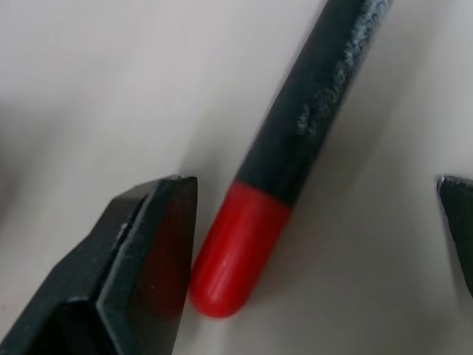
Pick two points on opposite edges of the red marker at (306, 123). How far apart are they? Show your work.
True span ≈ 1.5 cm
Opposite edges: (272, 107), (326, 133)
Span in pixels = √((326 − 272)² + (133 − 107)²) = 60 px
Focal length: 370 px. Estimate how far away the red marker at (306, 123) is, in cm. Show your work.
Distance = focal length × true span ÷ span in pixels = 370 × 1.5 ÷ 60 = 9.2 cm
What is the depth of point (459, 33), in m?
0.114
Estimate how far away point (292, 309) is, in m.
0.093
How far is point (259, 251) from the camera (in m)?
0.088
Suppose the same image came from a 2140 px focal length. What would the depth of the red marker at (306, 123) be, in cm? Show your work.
Distance = focal length × true span ÷ span in pixels = 2140 × 1.5 ÷ 60 = 53.5 cm
